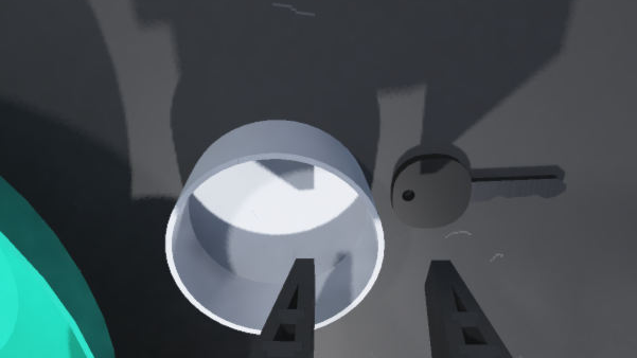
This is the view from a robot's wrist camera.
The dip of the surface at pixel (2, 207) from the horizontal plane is 81 deg.
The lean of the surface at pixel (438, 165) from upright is 90 deg.
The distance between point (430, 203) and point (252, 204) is 54 millimetres.
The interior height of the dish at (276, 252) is 21 millimetres.
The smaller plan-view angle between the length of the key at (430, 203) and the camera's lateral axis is 1 deg.
